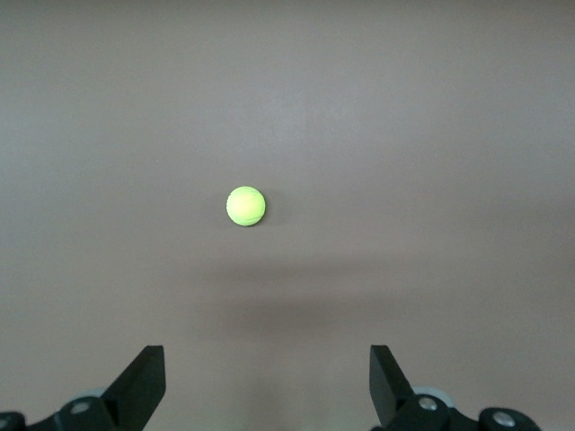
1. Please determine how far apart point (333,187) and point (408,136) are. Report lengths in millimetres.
154
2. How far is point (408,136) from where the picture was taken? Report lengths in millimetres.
601
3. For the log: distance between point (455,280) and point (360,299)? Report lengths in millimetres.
174
